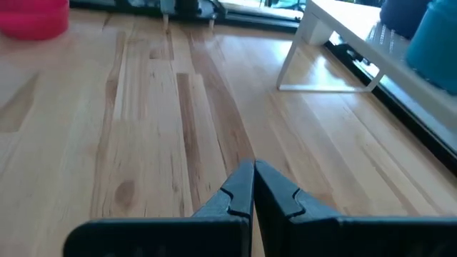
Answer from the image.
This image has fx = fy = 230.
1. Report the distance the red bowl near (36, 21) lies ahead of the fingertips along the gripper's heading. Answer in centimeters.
Around 30.1 centimeters to go.
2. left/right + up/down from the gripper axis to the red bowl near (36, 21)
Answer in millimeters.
Go 321 millimeters to the left and 89 millimeters up.
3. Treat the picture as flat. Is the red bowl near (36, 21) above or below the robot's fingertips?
In the picture, the red bowl near (36, 21) is above the robot's fingertips.
